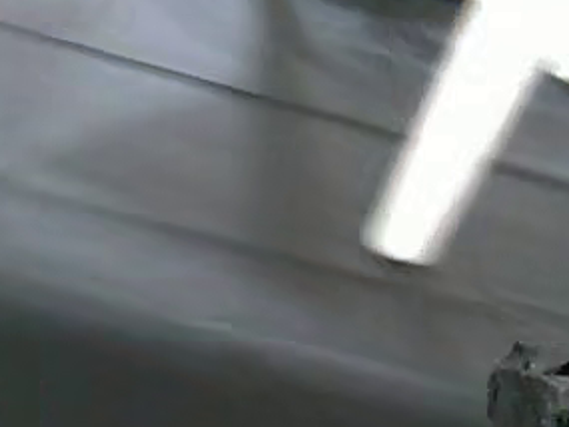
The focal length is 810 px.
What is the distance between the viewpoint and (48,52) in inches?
21.43

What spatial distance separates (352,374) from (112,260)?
0.12 m

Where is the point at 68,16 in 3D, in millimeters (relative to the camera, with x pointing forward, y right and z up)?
(616, -164, 149)

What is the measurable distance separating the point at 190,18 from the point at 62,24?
0.429 ft

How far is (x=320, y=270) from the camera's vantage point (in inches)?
15.62

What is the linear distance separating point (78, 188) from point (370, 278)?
5.94 inches

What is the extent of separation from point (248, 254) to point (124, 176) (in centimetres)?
8.3

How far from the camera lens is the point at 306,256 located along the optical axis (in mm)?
406

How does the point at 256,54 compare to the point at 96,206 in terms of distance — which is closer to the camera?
the point at 96,206

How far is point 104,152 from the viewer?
1.446 feet

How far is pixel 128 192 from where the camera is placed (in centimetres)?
40.8

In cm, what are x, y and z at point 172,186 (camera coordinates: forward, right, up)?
(42.7, -5.9, 1.4)

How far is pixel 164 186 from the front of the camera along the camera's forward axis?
1.394 ft

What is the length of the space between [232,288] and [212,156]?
129 millimetres

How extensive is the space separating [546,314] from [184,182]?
0.640 feet

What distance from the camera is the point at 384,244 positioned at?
433 millimetres

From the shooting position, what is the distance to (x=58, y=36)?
57.7 centimetres

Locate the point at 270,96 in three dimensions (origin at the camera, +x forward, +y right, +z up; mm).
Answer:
(581, -11, 80)

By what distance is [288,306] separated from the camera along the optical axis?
36.4 centimetres
